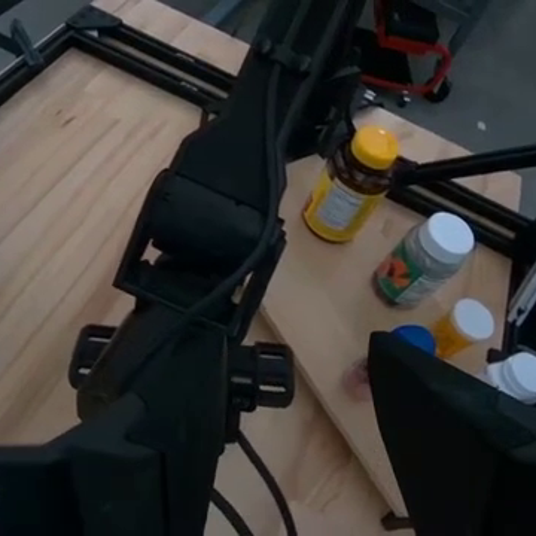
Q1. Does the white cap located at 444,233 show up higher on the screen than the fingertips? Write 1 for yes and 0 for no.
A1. 1.

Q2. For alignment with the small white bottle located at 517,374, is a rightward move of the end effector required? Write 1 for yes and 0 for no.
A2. 1

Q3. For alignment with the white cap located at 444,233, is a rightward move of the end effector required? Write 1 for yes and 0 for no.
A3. 1

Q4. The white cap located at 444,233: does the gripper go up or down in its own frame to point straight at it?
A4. It's down in the gripper's frame.

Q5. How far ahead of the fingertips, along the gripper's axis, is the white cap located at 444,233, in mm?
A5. Approximately 355 mm.

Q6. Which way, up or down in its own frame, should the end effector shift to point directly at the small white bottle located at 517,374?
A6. Go down.

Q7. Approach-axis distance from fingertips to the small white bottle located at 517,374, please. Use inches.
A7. 11.4 in more.

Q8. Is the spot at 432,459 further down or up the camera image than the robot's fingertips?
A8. In the camera image, the spot at 432,459 appears further down.

